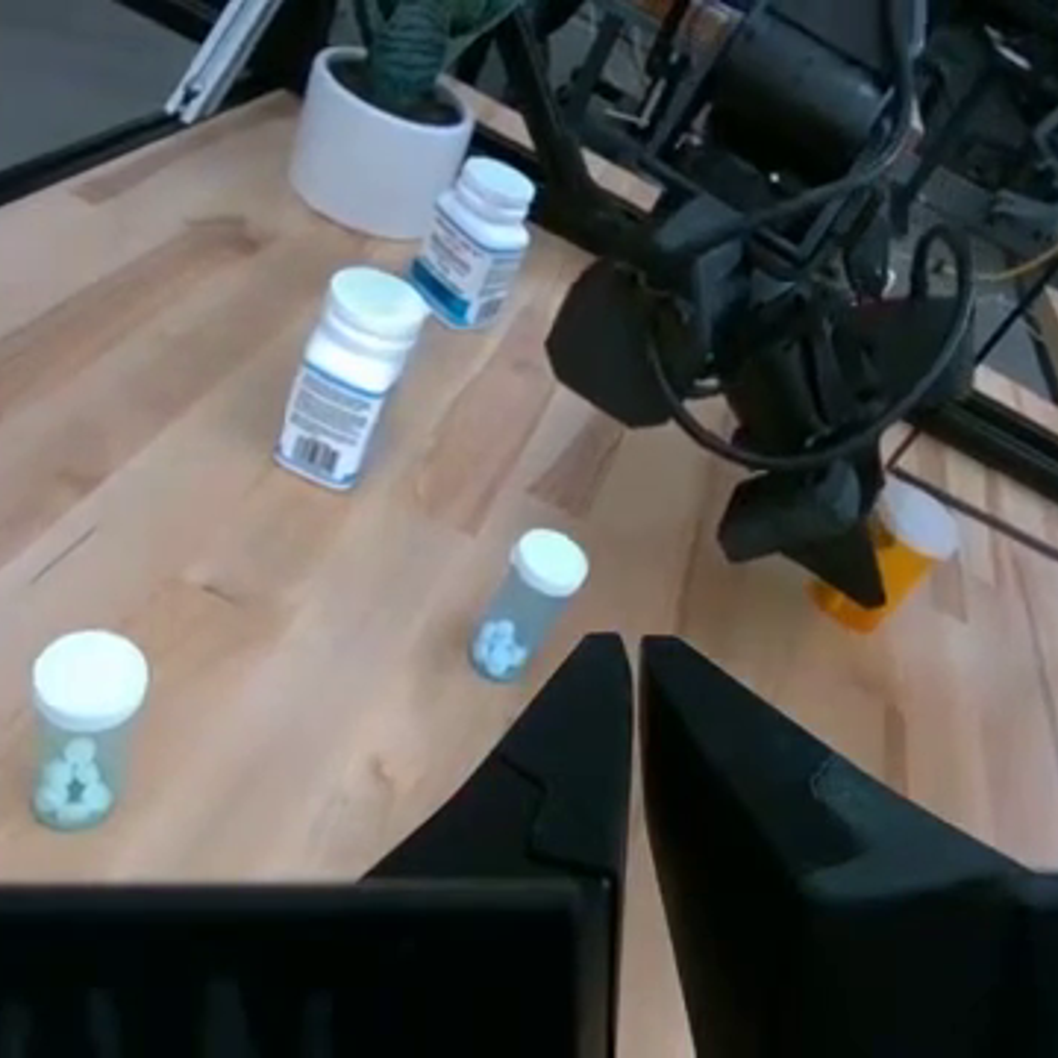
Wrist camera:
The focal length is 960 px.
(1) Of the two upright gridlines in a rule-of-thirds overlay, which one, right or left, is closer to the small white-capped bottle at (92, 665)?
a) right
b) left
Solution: b
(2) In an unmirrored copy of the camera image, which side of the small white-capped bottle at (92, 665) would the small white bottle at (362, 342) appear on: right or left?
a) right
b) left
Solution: a
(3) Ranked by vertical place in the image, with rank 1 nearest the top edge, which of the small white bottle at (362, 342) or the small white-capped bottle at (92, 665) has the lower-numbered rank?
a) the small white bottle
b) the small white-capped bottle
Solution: a
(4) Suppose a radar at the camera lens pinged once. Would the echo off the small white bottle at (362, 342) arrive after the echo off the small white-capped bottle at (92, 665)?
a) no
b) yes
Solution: b
